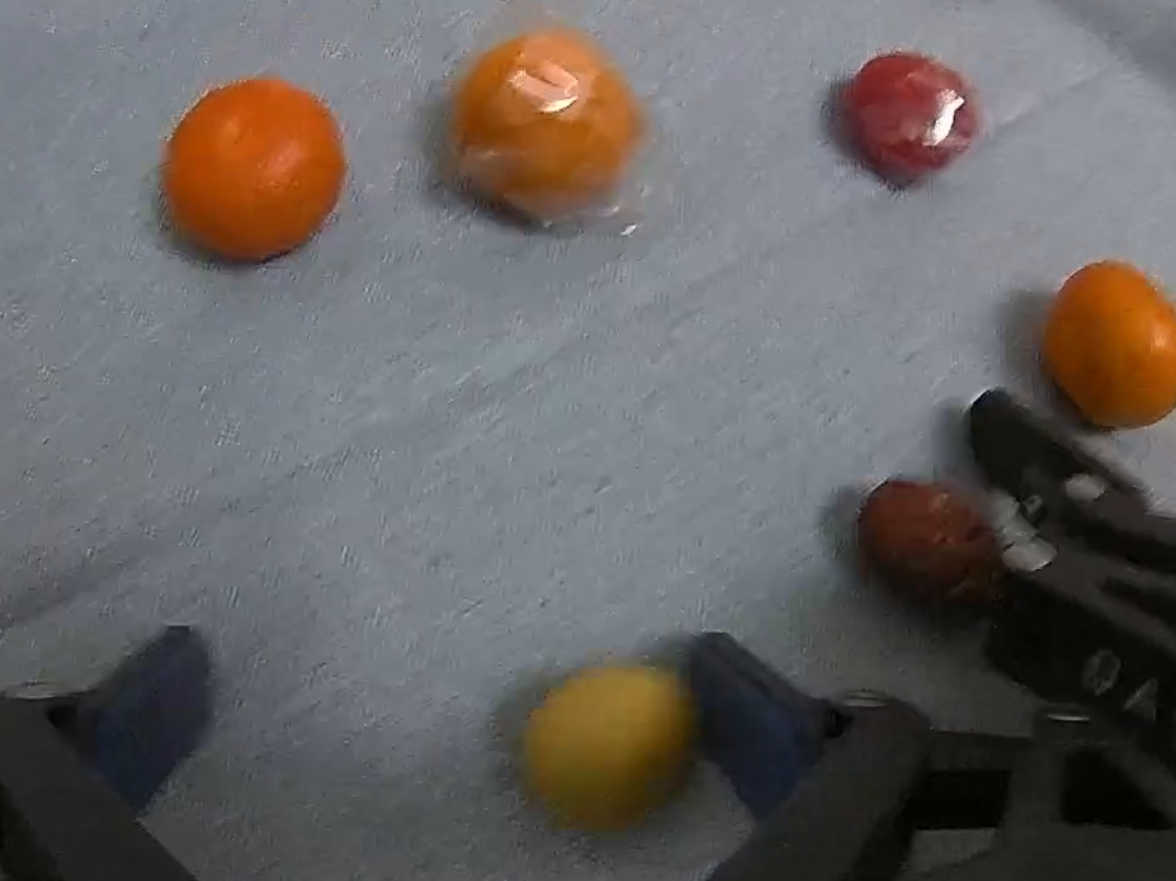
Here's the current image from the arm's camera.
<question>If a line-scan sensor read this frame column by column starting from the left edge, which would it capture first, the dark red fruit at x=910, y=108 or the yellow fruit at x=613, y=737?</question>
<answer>the yellow fruit</answer>
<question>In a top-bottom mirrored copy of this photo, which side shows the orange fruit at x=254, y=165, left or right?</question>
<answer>left</answer>
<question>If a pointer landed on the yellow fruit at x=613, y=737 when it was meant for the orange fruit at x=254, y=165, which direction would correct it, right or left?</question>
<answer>left</answer>
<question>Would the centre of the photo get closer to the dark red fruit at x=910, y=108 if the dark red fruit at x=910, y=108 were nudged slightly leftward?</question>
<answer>yes</answer>
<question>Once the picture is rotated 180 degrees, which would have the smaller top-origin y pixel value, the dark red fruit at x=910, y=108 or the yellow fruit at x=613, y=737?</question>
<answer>the yellow fruit</answer>
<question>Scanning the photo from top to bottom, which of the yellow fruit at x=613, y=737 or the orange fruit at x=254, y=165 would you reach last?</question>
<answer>the yellow fruit</answer>
